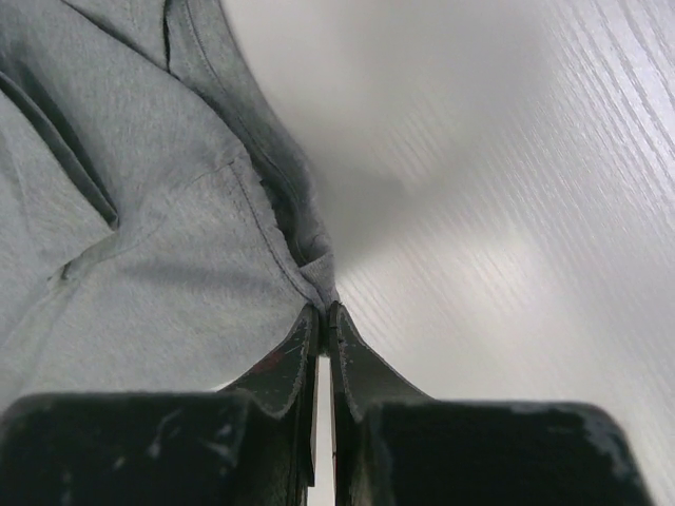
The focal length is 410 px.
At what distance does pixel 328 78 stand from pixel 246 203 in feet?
0.226

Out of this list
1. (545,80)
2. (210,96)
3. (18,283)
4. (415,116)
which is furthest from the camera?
(18,283)

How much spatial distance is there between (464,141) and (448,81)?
0.080 feet

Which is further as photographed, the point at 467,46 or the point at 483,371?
the point at 483,371

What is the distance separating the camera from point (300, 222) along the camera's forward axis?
7.93 inches

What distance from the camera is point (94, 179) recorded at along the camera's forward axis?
0.224m

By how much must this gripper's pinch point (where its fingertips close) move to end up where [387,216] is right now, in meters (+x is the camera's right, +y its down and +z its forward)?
(0.027, -0.039, 0.046)

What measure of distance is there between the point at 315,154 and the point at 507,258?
0.099 meters

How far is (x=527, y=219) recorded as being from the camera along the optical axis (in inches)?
6.75

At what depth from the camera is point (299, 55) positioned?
180 mm

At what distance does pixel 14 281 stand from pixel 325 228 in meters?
0.216

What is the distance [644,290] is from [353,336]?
133 millimetres

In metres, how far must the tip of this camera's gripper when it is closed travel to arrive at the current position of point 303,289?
0.049

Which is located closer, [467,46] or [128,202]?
[467,46]

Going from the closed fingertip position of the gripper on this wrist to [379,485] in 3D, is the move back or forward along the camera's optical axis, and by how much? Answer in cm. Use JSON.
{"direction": "back", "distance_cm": 11.6}

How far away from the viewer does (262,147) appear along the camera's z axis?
0.197 m

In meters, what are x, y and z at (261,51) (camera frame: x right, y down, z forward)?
(-0.035, -0.093, 0.186)

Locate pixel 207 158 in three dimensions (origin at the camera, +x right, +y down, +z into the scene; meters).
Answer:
(-0.062, -0.047, 0.197)

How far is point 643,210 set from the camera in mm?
155

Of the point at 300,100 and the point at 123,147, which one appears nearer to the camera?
the point at 300,100

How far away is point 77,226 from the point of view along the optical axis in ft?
0.761

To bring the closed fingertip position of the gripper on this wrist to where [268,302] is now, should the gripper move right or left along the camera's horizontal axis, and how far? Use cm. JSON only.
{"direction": "left", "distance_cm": 3.1}

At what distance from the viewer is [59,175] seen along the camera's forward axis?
8.76 inches

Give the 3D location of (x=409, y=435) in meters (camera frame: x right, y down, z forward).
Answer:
(0.006, 0.014, 0.032)

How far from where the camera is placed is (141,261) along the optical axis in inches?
9.01

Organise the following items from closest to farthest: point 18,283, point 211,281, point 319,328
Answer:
point 319,328 → point 211,281 → point 18,283

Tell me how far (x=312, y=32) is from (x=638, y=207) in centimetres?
14.8
